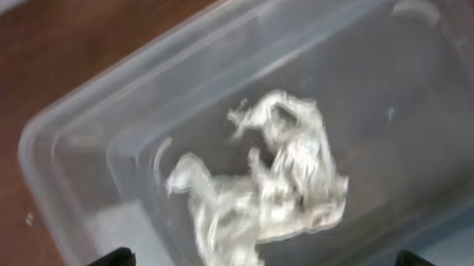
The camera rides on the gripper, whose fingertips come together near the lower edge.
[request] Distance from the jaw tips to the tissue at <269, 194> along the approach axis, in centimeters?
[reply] 11.3 centimeters.
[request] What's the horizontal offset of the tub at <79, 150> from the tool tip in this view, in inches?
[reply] 5.9 inches left.
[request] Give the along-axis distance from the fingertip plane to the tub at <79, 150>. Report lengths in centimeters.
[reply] 14.1 centimeters.
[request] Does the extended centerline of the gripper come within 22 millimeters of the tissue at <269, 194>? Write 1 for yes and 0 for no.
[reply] 0
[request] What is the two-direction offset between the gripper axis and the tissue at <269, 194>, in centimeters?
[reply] 0.4 centimeters right, then 4.3 centimeters down.
